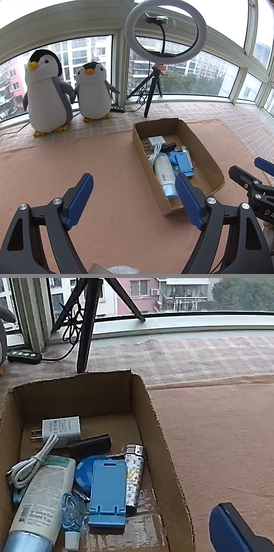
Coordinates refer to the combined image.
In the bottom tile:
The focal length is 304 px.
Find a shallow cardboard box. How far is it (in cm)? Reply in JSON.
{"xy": [160, 446], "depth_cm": 32.5}
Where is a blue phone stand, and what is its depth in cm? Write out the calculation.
Location: (107, 494)
Opposite edges: (90, 495), (126, 495)
Span in pixels = 126 - 90 = 36 px
Physical span ≈ 3.9 cm
Distance from the camera = focal length × physical span / span in pixels = 304 × 3.9 / 36 = 32.9 cm
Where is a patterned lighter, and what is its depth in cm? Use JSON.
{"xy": [133, 472], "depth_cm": 35.4}
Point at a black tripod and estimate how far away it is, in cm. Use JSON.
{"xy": [88, 312], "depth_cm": 47.0}
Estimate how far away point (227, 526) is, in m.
0.095
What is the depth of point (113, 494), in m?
0.330
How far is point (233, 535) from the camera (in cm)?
8.9
